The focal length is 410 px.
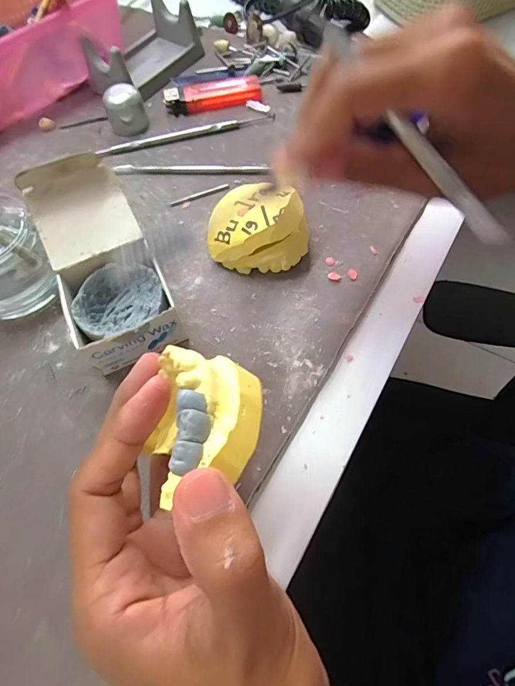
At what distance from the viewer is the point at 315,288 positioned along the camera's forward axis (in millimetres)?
256

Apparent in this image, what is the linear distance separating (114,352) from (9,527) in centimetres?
9.9

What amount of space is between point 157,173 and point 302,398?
20.4 centimetres

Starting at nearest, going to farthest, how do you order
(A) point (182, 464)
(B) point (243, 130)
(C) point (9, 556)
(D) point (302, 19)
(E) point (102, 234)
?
(A) point (182, 464)
(C) point (9, 556)
(E) point (102, 234)
(B) point (243, 130)
(D) point (302, 19)

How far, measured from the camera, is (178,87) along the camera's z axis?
0.34 metres

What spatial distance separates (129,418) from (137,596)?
5.8 centimetres

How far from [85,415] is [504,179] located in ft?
0.81

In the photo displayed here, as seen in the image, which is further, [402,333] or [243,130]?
[243,130]

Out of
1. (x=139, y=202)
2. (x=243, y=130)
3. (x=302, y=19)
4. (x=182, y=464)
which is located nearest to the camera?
(x=182, y=464)

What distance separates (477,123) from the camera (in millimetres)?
168

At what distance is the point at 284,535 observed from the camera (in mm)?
196

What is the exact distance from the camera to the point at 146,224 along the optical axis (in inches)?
11.27

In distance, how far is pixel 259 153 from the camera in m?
0.32

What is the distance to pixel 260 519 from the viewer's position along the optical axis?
0.20 metres

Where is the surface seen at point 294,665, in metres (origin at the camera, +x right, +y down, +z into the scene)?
(0.011, 0.095, 0.121)

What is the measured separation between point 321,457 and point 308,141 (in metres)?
0.15

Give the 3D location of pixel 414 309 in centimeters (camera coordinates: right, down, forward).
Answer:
(9.6, -2.1, 25.0)

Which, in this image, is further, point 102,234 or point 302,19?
point 302,19

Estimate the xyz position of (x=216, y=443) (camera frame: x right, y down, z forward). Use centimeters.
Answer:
(-1.3, 3.1, 12.8)

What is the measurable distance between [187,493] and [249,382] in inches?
1.80

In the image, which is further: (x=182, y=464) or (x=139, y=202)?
(x=139, y=202)

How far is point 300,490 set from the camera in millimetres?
207

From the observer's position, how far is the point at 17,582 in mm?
191
